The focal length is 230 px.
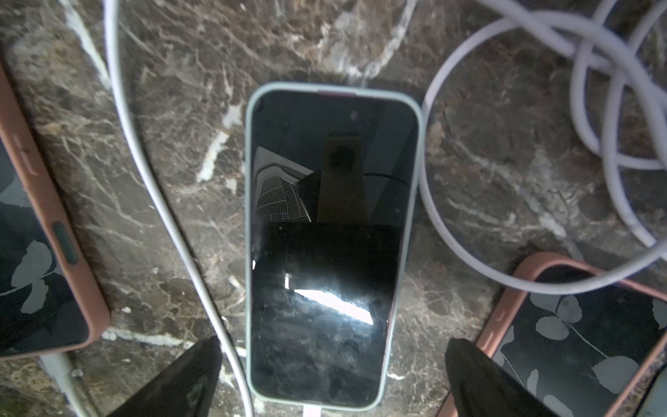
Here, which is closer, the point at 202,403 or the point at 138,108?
the point at 202,403

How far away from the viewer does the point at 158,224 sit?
0.123 m

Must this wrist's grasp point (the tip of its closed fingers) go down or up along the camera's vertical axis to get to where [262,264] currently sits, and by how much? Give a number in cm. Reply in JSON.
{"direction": "up", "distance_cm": 2.7}

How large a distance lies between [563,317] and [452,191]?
0.080 m

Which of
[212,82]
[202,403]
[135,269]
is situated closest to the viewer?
[202,403]

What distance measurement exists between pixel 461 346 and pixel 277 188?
0.093 metres

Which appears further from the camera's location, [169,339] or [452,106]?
[169,339]

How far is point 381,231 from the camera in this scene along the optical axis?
107mm

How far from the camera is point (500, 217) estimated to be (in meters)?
0.110

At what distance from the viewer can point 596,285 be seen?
104mm

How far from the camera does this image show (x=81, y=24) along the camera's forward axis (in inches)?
4.10

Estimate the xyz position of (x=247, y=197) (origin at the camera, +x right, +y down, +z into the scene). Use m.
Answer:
(-0.039, -0.007, 0.109)

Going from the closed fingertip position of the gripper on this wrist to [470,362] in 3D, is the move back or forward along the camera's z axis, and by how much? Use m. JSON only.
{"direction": "back", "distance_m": 0.017}

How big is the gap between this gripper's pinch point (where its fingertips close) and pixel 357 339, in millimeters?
30

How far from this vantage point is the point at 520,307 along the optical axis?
11.1 cm

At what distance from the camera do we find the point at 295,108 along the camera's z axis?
0.100 meters

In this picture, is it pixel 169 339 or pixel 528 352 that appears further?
pixel 169 339

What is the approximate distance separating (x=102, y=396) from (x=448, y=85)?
26.1 centimetres

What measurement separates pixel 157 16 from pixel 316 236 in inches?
4.47

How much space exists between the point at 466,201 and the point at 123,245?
0.177 m

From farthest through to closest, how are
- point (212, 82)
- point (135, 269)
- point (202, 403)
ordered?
point (135, 269)
point (212, 82)
point (202, 403)

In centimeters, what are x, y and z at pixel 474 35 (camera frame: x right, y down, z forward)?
(5.8, -6.6, 9.4)

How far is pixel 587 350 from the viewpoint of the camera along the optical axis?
0.380 ft

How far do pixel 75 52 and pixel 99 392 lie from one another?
18.5 cm

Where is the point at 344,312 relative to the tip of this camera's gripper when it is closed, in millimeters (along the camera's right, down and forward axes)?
(7, -4, 22)

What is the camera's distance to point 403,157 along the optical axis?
0.325ft

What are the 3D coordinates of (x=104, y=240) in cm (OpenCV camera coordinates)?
(-12.2, 1.4, 12.6)
